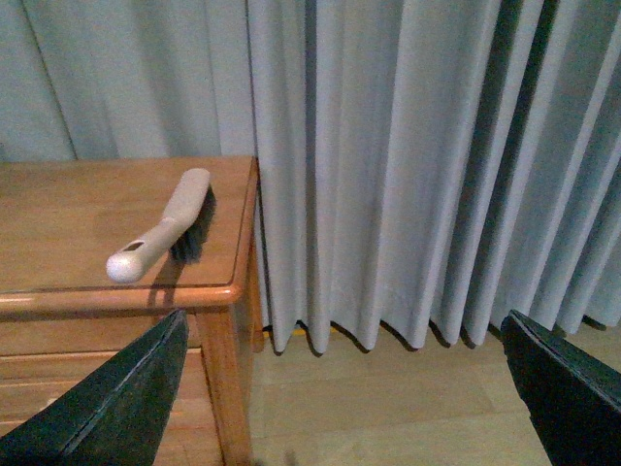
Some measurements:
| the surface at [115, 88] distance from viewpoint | 25.6 inches |
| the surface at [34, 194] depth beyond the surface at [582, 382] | 19.6 inches |
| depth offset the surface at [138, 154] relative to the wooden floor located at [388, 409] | -8.2 inches |
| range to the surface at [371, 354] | 42.6 inches |
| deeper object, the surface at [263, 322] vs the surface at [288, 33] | the surface at [263, 322] |
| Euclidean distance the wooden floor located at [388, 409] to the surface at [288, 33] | 32.6 inches |
